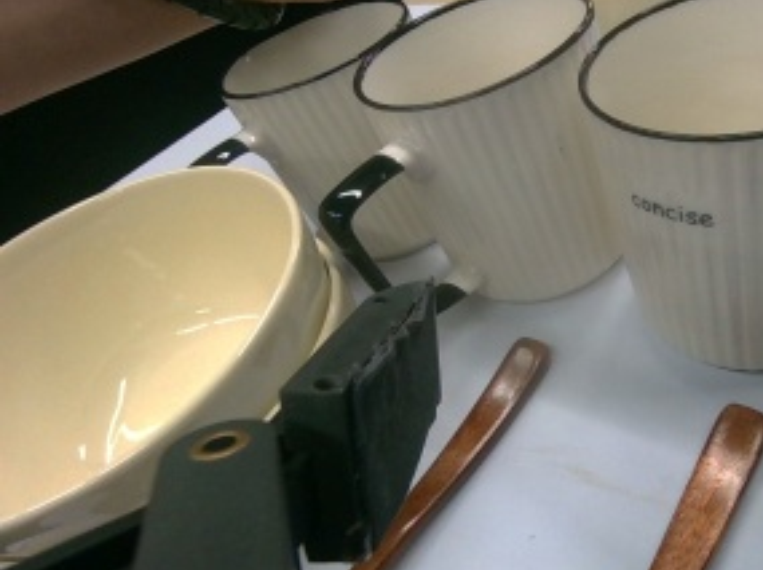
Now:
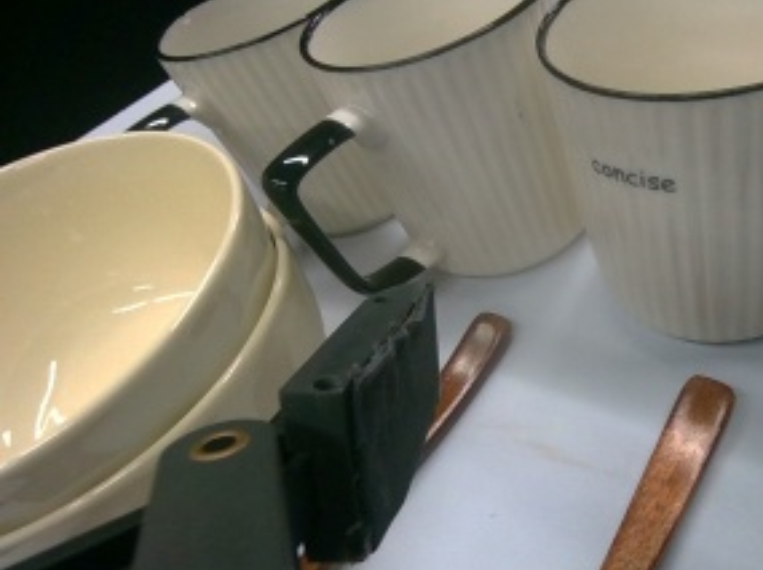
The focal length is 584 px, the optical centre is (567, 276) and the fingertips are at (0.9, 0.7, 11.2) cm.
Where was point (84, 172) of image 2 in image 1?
[155, 203]
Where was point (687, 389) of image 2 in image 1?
[723, 417]
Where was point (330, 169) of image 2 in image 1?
[380, 201]
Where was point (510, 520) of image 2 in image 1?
[548, 543]
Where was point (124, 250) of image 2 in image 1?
[189, 275]
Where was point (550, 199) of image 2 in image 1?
[588, 228]
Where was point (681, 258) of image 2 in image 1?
[718, 288]
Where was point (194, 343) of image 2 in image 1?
[257, 369]
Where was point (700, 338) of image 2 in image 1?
[736, 366]
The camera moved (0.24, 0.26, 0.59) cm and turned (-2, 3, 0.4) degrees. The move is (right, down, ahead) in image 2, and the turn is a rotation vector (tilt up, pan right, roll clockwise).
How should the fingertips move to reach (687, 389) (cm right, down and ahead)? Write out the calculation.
Match in image 1: (723, 417)
Lens distortion: small
Without the rotation = (723, 417) rotated by (2, -3, -0.4) degrees = (690, 393)
Parallax in y = 393 - 389 = 4 px, too small to triangulate
Depth ≈ 17.6 cm
Right of the camera = (x - centre x) · depth / focal length = (687 - 567) · 17.6 / 584 = 3.6 cm
Down from the camera = (y - centre y) · depth / focal length = (389 - 276) · 17.6 / 584 = 3.4 cm
Offset = (right, down, depth) - fingertips = (3.6, 3.4, 17.6) - (0.9, 0.7, 11.2) = (2.7, 2.7, 6.4) cm
Would the fingertips close on that exact spot? no
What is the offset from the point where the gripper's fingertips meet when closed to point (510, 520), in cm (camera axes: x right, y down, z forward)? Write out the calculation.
Match in image 1: (548, 543)
Lens distortion: small
Without the rotation = (548, 543) rotated by (2, -3, -0.4) degrees = (520, 520)
Parallax in x = 520 - 510 = 10 px
Pixels from centre = 520 - 567 = -47 px
Depth = (focal length · move right - pixels from centre · move ahead) / parallax = (584 · 0.24 - (-47) · 0.59) / 10 = (140.16 - (-27.73)) / 10 = 167.89 / 10 = 16.8 cm
Right of the camera = (x - centre x) · depth / focal length = (510 - 567) · 16.8 / 584 = -1.6 cm
Down from the camera = (y - centre y) · depth / focal length = (520 - 276) · 16.8 / 584 = 7.0 cm
Offset = (right, down, depth) - fingertips = (-1.6, 7.0, 16.8) - (0.9, 0.7, 11.2) = (-2.5, 6.3, 5.6) cm
Would the fingertips close on that exact spot? no
